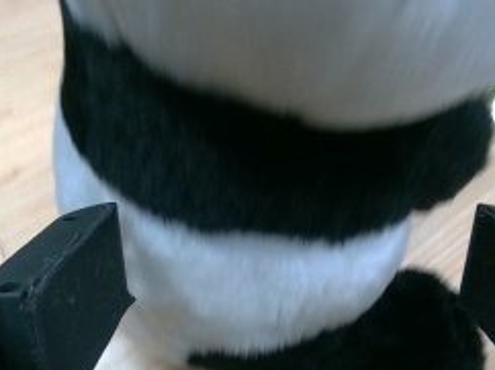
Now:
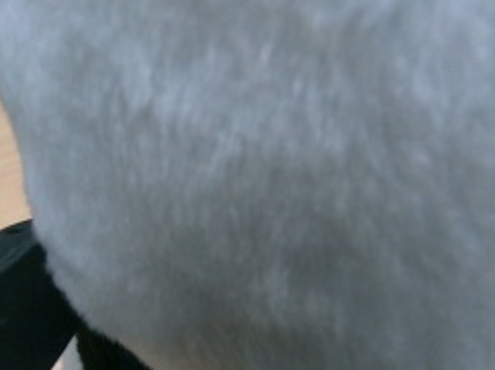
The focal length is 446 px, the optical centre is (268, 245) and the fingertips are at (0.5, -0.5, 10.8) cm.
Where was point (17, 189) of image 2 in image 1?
[20, 76]
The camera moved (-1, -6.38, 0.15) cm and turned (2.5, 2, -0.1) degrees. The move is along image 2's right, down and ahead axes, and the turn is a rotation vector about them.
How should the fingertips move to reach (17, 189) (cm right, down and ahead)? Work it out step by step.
Same point in image 1: (20, 76)
Lens distortion: small
Without the rotation = (20, 76) rotated by (-2.5, -2, 0.1) degrees = (4, 94)
Parallax in y = 94 − 189 = -95 px
Pixels from centre = 94 − 245 = -151 px
Depth = (focal length × move down − pixels from centre × move ahead) / parallax = (446 × (-6.38) − (-151) × 0.15) / (-95) = (-2845.48 − (-22.65)) / (-95) = -2822.83 / (-95) = 29.7 cm
Right of the camera = (x − centre x) × depth / focal length = (17 − 268) × 29.7 / 446 = -16.7 cm
Down from the camera = (y − centre y) × depth / focal length = (189 − 245) × 29.7 / 446 = -3.7 cm
From the fingertips = (right, down, depth) − fingertips = (-16.7, -3.7, 29.7) − (0.5, -0.5, 10.8) = (-17.2, -3.2, 18.9) cm
Between the fingers? no
